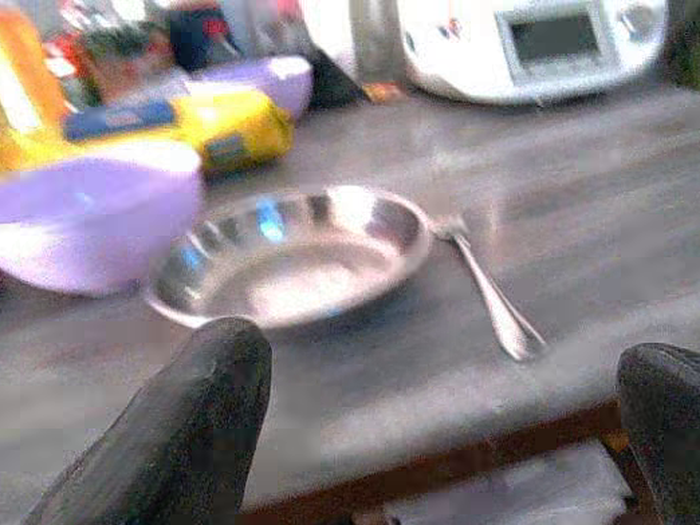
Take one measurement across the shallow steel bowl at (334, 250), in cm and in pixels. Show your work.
Real size: about 15.5 cm
Edges: (154, 278), (432, 236)
Apparent size = sqrt((432 - 154)^2 + (278 - 236)^2) = 281 px
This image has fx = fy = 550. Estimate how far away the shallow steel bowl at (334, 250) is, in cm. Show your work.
Distance from the camera = focal length * real size / apparent size = 550 * 15.5 / 281 = 30.3 cm
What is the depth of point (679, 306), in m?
0.266
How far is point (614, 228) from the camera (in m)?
0.336
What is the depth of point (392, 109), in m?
0.631
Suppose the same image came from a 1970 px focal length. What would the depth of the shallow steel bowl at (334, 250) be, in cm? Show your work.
Distance from the camera = focal length * real size / apparent size = 1970 * 15.5 / 281 = 108.7 cm
